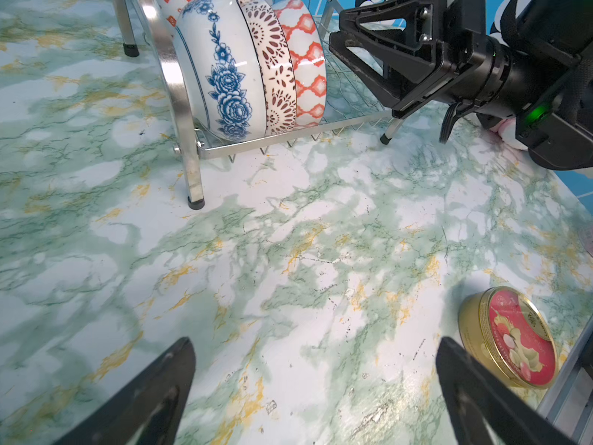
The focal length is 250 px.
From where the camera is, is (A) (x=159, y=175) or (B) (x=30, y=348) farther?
(A) (x=159, y=175)

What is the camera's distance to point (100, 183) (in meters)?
0.256

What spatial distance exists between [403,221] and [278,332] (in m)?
0.223

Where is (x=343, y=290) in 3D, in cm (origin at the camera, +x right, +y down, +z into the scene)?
(5.4, 7.0, 28.0)

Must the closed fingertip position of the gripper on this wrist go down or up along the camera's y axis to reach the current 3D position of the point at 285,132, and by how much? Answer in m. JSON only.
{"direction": "up", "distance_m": 0.128}

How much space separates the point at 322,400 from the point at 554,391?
0.309 metres

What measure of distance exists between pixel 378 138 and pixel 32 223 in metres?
0.434

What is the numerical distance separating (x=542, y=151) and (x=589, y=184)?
0.537 m

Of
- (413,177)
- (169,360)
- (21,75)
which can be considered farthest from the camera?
(413,177)

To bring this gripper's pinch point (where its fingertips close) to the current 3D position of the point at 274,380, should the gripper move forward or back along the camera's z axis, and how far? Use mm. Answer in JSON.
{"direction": "forward", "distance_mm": 130}

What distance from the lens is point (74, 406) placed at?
0.621 feet

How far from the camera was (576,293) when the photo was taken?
0.390 meters

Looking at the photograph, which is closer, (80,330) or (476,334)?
(80,330)

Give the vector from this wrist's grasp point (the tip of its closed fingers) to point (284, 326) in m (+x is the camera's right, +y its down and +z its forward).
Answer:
(-0.016, 0.048, 0.150)

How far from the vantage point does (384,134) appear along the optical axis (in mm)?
405

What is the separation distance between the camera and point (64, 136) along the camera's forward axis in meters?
0.265

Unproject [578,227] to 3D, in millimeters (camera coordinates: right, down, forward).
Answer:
(585, 10, 481)

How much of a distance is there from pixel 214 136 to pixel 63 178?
0.491ft

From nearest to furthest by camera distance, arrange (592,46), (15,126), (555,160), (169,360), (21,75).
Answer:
(169,360), (592,46), (555,160), (15,126), (21,75)

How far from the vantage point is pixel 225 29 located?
0.173 meters

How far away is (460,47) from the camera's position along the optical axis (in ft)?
0.580

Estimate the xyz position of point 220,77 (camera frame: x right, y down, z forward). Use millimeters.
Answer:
(-55, -100, 181)

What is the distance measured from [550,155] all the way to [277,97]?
25.6 cm

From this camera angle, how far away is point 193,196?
0.253 meters

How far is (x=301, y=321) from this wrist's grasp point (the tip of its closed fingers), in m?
0.163

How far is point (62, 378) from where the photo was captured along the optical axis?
19.3 centimetres
